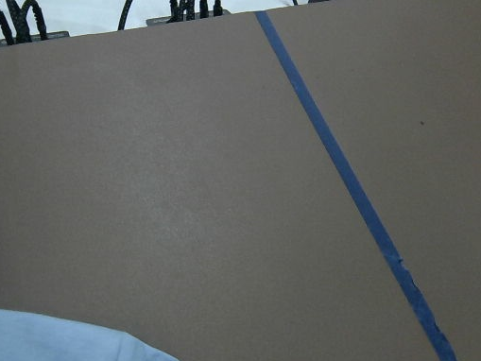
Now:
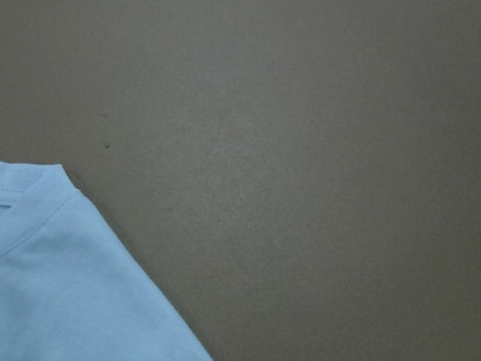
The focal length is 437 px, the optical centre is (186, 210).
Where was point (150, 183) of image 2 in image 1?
out of view
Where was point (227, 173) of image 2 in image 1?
out of view
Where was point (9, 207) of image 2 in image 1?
out of view
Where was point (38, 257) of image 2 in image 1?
out of view
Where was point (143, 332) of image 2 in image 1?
out of view
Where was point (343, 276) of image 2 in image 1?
out of view
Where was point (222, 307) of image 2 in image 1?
out of view
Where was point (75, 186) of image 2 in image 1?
out of view
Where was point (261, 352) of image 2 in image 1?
out of view
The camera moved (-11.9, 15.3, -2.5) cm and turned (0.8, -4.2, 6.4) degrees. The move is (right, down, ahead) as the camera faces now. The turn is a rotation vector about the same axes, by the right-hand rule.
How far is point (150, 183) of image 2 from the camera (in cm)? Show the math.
Match in image 1: out of view, so can't triangulate
Depth ≈ 21.8 cm
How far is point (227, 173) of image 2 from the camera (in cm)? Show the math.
Match in image 1: out of view, so can't triangulate
Depth ≈ 21.9 cm
